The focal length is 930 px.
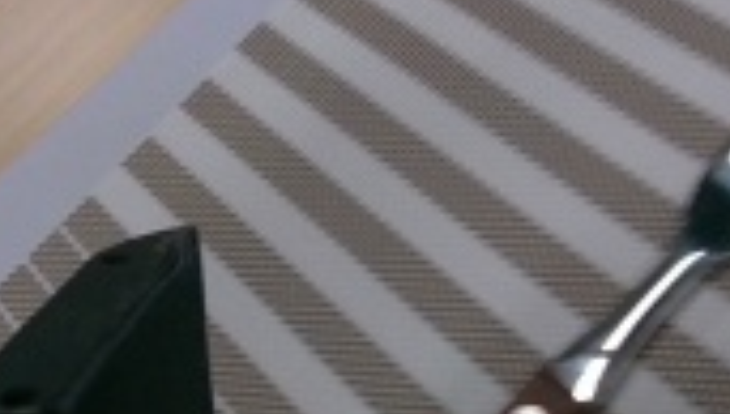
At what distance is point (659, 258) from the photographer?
0.208 meters

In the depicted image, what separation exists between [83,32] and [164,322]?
0.253 meters

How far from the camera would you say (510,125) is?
0.237 metres

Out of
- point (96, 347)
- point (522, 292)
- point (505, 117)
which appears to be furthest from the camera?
point (505, 117)

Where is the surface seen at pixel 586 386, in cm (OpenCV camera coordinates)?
(4.9, 3.9, 19.9)

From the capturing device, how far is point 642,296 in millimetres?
203

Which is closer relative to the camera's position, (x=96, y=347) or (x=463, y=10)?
(x=96, y=347)

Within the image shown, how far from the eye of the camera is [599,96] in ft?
0.764

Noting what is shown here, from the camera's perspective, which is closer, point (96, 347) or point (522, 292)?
point (96, 347)

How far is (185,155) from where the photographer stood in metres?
0.266

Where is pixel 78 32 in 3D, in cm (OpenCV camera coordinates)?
(-9.5, -5.8, 31.9)

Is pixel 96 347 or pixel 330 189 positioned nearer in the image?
pixel 96 347

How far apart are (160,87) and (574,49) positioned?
122mm

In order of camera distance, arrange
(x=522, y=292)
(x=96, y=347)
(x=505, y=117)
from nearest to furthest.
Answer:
(x=96, y=347), (x=522, y=292), (x=505, y=117)

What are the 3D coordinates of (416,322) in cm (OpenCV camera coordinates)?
(1.3, 2.7, 22.0)

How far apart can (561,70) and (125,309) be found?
17.8cm

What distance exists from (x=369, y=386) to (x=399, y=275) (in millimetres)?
28

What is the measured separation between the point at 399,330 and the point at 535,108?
6.8 cm

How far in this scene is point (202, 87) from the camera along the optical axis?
0.276 m

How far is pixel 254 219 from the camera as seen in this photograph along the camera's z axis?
0.249 metres

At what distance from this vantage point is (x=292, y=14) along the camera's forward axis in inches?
10.96

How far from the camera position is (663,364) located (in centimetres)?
19.7

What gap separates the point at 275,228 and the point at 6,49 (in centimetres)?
14.3
